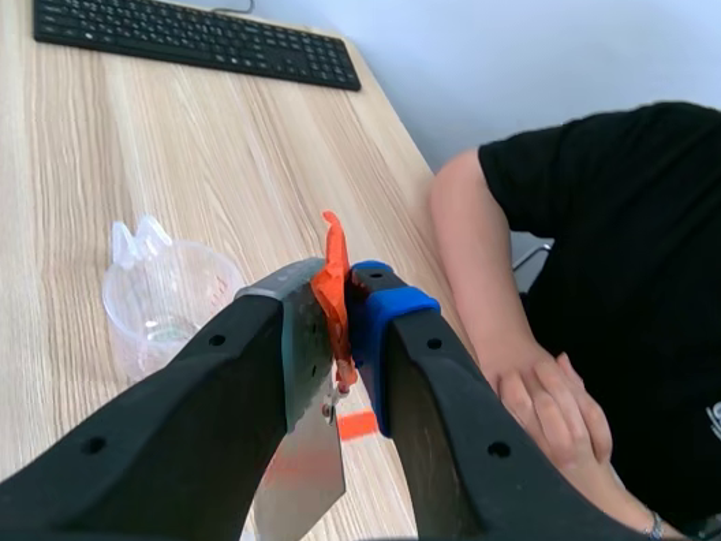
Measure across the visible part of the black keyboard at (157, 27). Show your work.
Actual span ≈ 40.8 cm
Edge pixels: (34, 8), (348, 57)
Span in the image = √((348 - 34)² + (57 - 8)²) = 318 px
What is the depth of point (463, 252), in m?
0.60
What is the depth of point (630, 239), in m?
0.55
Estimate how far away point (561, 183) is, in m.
0.59
